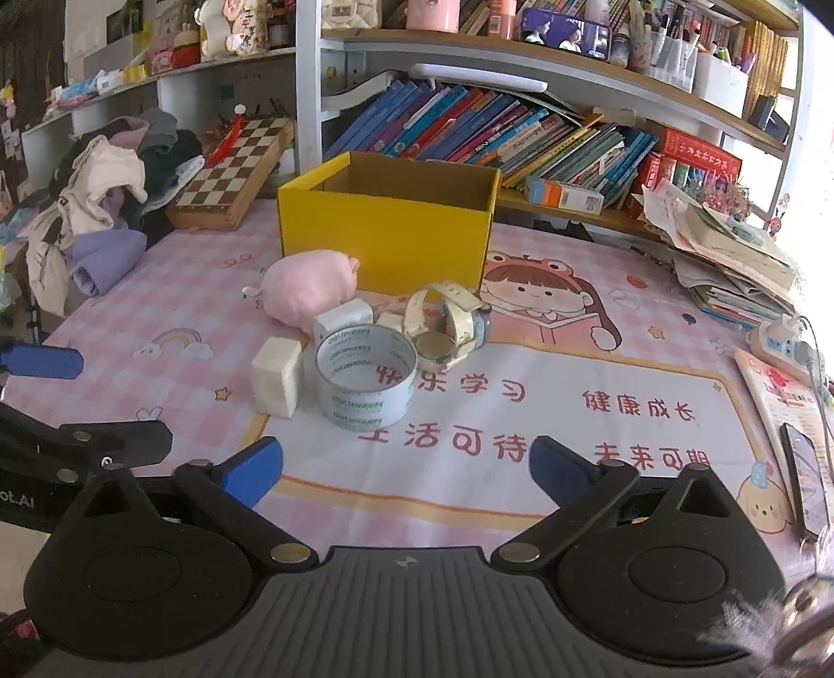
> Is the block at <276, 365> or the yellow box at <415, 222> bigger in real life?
The yellow box.
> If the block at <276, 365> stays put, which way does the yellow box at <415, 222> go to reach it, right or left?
Left.
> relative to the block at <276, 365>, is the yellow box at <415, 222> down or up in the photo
Up.
